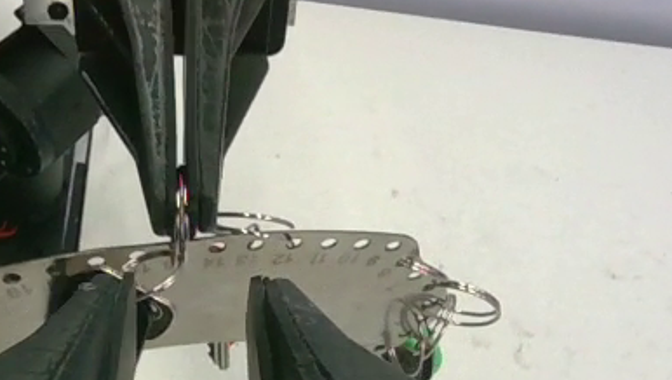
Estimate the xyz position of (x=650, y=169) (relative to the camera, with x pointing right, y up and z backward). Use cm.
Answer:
(27.6, 1.8, -73.3)

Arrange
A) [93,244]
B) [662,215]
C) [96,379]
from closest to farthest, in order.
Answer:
[96,379] < [93,244] < [662,215]

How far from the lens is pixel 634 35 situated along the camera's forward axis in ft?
2.85

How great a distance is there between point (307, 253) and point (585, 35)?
0.75 m

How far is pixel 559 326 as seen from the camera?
0.59 m

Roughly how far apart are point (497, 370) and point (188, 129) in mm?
441

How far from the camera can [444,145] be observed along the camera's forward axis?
67.5 centimetres

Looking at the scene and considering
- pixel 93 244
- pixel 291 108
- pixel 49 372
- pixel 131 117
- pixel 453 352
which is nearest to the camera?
pixel 49 372

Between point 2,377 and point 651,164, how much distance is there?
2.384ft

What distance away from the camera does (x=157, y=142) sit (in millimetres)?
155

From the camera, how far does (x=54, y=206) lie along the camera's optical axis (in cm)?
50.2

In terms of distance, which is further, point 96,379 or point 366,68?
point 366,68

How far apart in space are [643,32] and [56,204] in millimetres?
655

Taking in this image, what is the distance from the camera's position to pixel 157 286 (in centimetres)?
16.8

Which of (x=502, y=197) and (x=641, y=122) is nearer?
(x=502, y=197)

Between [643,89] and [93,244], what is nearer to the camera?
[93,244]

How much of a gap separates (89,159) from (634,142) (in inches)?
19.61

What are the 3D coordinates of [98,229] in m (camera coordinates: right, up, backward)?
(-0.170, -0.028, -0.521)

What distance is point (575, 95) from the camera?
769mm

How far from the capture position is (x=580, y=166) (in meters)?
0.71

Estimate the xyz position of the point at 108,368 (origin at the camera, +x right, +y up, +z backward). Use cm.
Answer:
(-3.8, -3.0, -12.3)

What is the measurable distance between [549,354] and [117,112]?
459 mm

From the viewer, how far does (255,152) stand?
60.9cm
